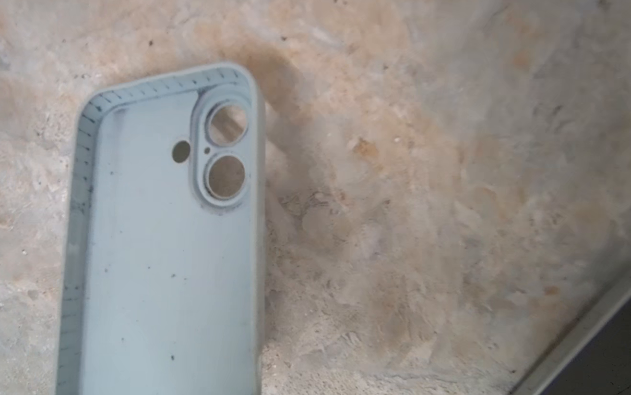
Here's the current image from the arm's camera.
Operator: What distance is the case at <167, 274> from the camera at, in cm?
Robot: 10
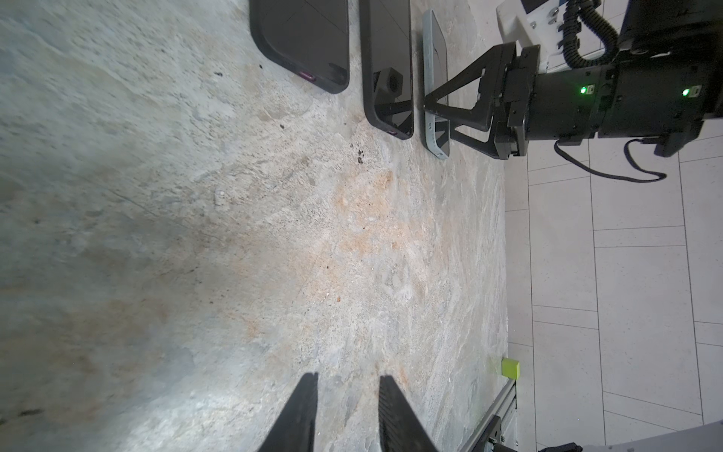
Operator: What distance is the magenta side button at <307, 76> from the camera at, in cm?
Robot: 17
